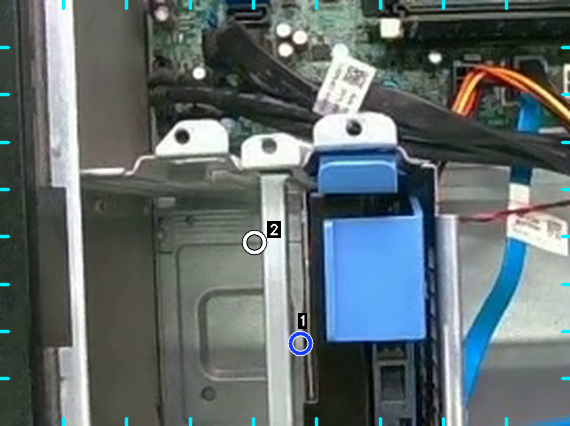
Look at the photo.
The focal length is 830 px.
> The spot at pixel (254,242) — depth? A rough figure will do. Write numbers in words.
thirty-three centimetres
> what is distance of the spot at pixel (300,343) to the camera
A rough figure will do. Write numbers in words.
eighteen centimetres
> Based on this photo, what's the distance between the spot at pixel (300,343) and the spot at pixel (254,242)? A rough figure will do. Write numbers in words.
fifteen centimetres
